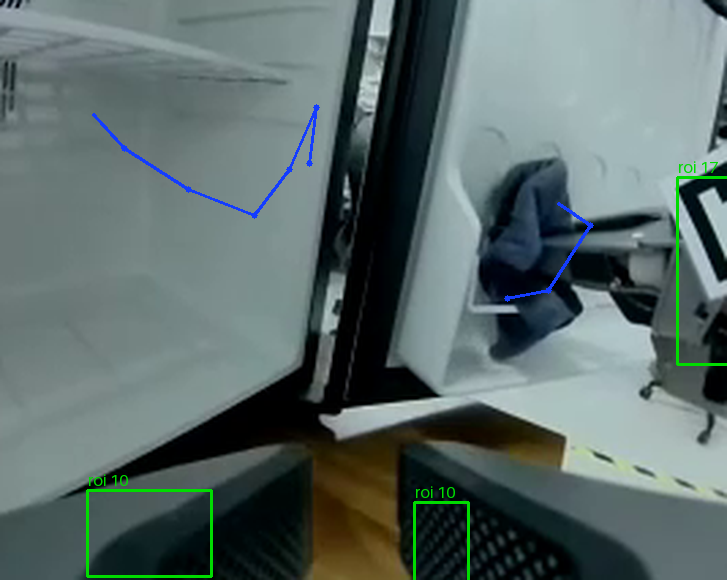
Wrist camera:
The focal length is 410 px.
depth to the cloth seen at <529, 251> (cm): 26.3
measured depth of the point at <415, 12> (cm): 21.4
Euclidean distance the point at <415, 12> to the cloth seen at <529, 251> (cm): 17.0
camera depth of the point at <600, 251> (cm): 22.8
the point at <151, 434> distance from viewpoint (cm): 22.1
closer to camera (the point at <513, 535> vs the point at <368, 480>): point at <513, 535>
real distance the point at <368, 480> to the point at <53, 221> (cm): 33.3
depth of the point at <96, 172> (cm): 31.8
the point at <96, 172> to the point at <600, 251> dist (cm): 40.1
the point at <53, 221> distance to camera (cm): 29.9
